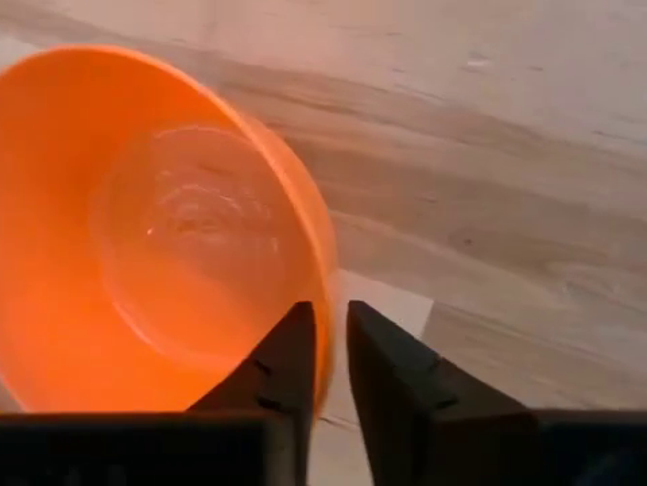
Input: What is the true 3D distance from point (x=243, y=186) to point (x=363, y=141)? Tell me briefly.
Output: Roughly 4.0 centimeters.
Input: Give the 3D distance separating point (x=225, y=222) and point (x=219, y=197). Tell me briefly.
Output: About 0.8 centimeters.
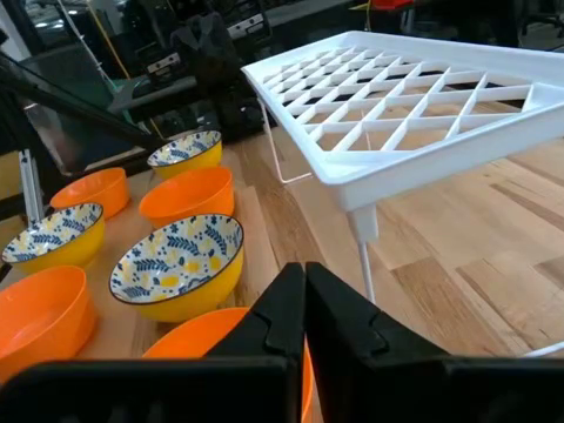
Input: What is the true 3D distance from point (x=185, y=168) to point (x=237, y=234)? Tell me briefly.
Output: Roughly 25.3 centimeters.
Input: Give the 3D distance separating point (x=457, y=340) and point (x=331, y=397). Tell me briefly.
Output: About 20.2 centimeters.
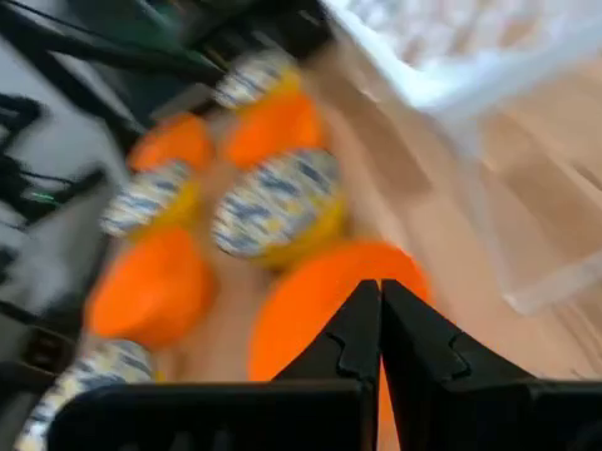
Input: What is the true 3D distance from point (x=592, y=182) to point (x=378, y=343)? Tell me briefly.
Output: Roughly 25.9 centimeters.
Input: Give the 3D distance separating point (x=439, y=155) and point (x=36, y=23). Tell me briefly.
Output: About 65.4 centimeters.
